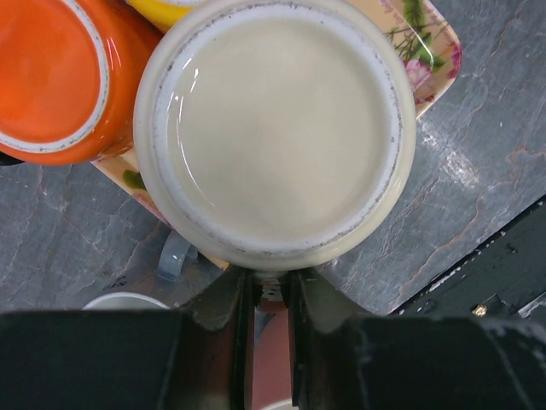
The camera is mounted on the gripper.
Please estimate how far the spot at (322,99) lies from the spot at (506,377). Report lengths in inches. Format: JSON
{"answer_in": 3.0}
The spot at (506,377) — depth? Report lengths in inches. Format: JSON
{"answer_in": 1.2}
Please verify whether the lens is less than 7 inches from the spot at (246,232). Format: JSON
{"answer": true}
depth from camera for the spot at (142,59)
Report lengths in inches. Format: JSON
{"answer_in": 5.8}
